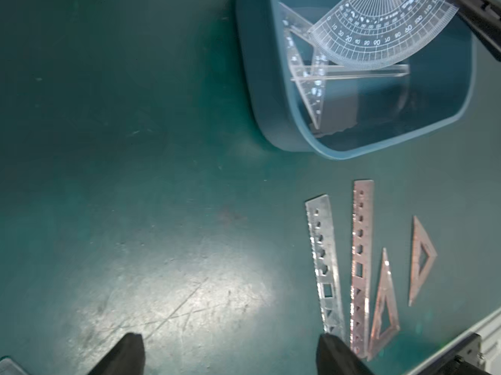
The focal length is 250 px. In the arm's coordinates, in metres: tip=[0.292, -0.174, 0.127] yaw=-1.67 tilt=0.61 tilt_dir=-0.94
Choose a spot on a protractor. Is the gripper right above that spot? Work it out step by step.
Protractor: at (385, 21)
Spot straight below the gripper: (163, 265)
Offset right in the picture ≈ 0.136 m
Offset up in the picture ≈ 0.163 m
Picture right, in the arm's axes = (cos(yaw), sin(yaw)) = (cos(-1.67), sin(-1.67)) = (-0.099, -0.995)
Picture up, in the arm's axes = (-sin(yaw), cos(yaw)) = (0.995, -0.099)
Move = offset right × picture right + offset up × picture up = 0.136 × (-0.099, -0.995) + 0.163 × (0.995, -0.099) = (0.149, -0.151) m
New position = tip + move = (0.292, -0.174) + (0.149, -0.151) = (0.441, -0.325) m
Distance to move = √(0.149² + (-0.151)²) = 0.212 m
Lined up (within 0.02 m)? 0.212 ≥ 0.02, so no
